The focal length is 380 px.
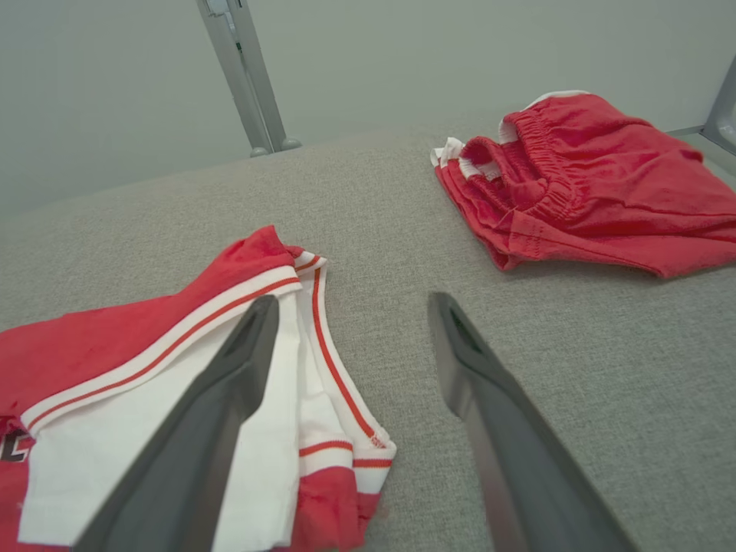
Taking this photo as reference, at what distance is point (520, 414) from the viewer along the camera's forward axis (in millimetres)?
70

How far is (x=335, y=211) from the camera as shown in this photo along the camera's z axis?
30.3 cm

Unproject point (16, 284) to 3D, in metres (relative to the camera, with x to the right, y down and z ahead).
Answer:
(-0.301, 0.007, 0.292)

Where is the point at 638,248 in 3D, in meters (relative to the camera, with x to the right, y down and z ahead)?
(0.156, -0.016, 0.226)

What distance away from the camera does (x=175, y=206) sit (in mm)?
342

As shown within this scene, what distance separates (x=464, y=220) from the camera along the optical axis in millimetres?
275

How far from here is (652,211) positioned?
0.231 metres

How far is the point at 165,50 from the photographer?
0.554 metres

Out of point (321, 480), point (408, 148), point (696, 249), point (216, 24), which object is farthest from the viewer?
point (216, 24)

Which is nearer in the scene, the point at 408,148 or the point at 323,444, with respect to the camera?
the point at 323,444

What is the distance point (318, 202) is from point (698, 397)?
0.872 ft

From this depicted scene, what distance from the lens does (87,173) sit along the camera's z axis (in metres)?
0.660

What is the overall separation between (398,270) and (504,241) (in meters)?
0.066

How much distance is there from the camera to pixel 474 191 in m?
0.288

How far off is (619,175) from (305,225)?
214 millimetres

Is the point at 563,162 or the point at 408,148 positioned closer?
the point at 563,162

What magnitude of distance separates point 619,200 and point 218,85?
2.019 feet
